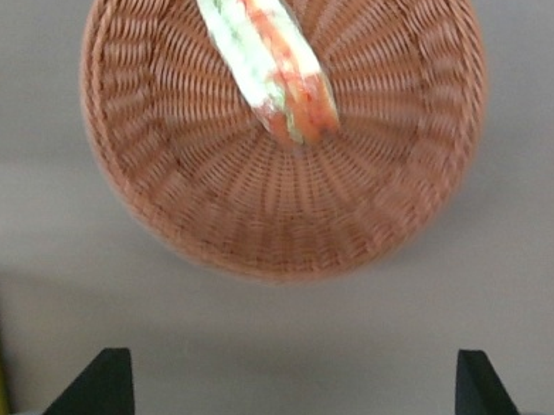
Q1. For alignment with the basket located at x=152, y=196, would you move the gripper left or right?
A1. left

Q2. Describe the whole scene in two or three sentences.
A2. A round, reddish-brown woven basket sits on a plain grey surface, seen from above. Inside it is a long item in shiny clear wrapping, with white, green and orange-red colours. Two dark gripper fingers show at the bottom edge of the photo.

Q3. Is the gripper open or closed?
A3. The gripper is open.

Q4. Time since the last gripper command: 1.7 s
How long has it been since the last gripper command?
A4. 1.7 seconds

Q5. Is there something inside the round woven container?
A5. Yes, there is a wrapped item inside it.

